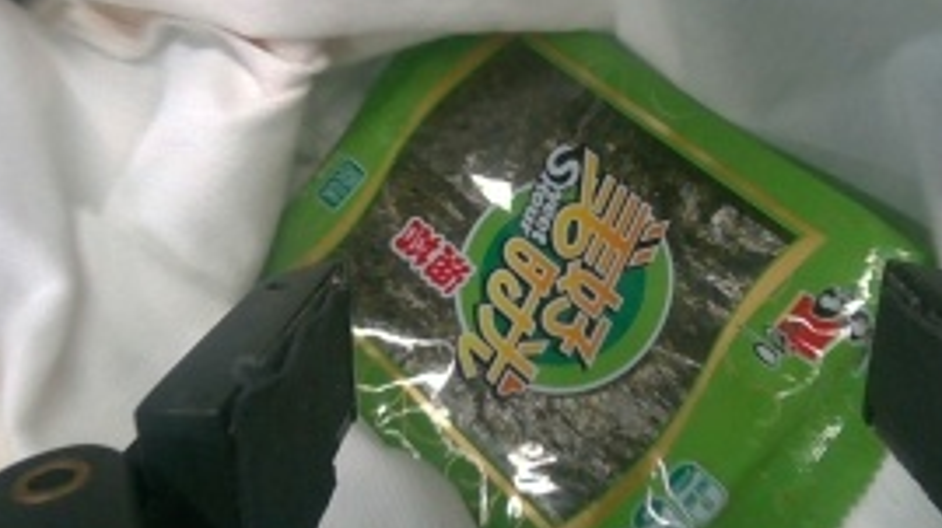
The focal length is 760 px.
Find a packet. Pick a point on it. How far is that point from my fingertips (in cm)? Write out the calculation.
Where the fingertips would meet: at (604, 323), depth ≈ 11.2 cm
Packet: at (614, 270), depth ≈ 17.2 cm
Ahead = object depth − fingertip depth = 17.2 − 11.2 = 6.0 cm
Right of the fingertips ≈ 0.7 cm
Down from the fingertips ≈ -0.7 cm
Straight-line distance = √(ahead² + right² + down²) = √(6.0² + 0.7² + (-0.7)²) = 6.1 cm
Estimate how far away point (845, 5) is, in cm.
13.8
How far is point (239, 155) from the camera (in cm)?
17.0
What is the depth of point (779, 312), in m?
0.158
